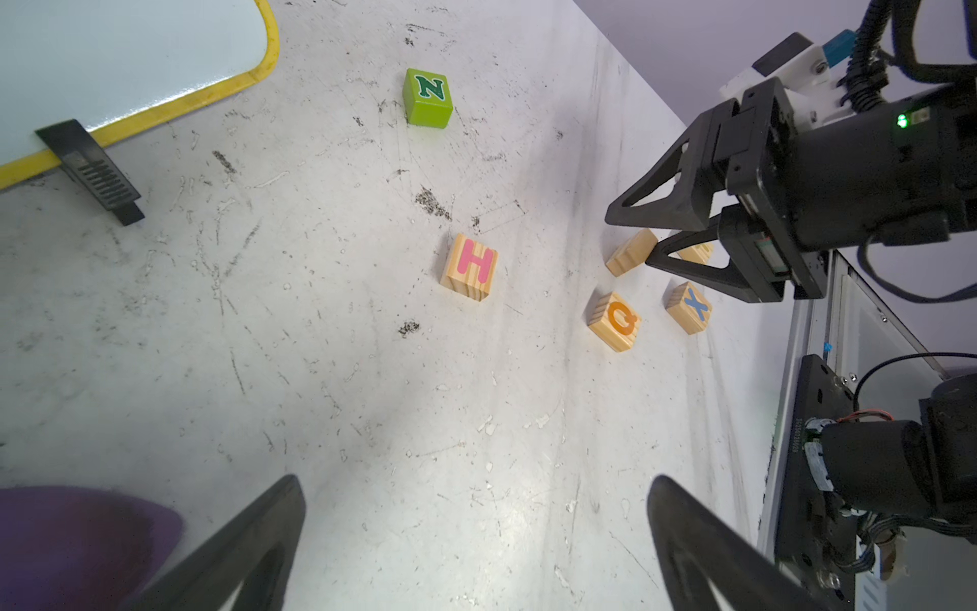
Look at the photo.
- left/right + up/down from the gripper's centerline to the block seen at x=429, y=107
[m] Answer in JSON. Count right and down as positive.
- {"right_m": -0.036, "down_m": -0.093}
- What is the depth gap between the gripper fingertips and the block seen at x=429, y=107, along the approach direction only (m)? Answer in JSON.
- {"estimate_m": 0.208}
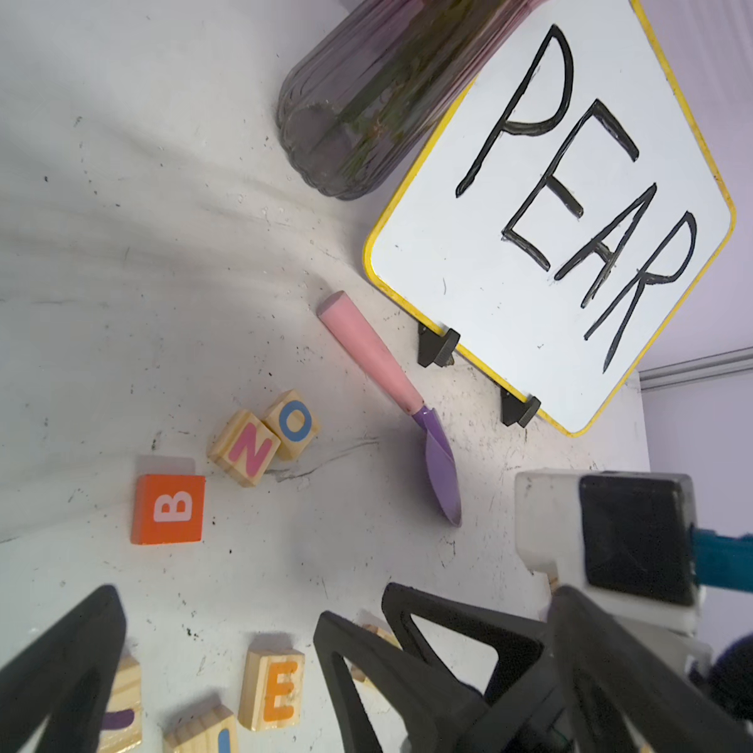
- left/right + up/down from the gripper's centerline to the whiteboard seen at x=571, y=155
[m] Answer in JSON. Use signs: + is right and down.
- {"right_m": 0.194, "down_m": -0.080}
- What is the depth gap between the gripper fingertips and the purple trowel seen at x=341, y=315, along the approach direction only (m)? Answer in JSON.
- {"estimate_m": 0.221}
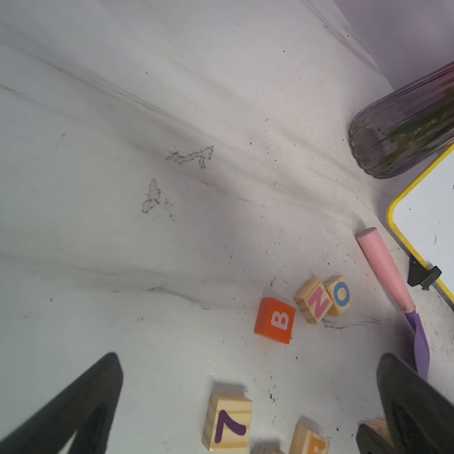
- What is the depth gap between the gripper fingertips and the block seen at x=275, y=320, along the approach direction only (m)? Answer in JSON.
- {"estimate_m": 0.098}
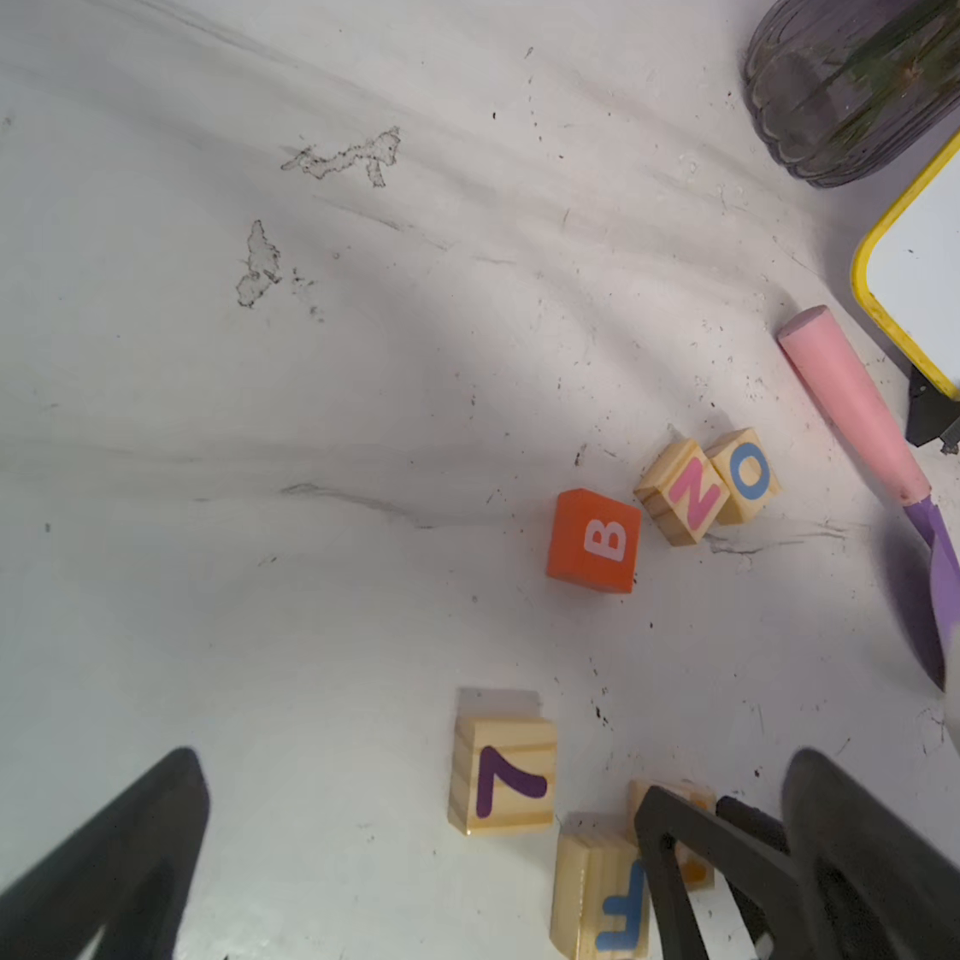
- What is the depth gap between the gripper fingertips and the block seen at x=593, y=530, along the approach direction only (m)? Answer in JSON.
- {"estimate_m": 0.111}
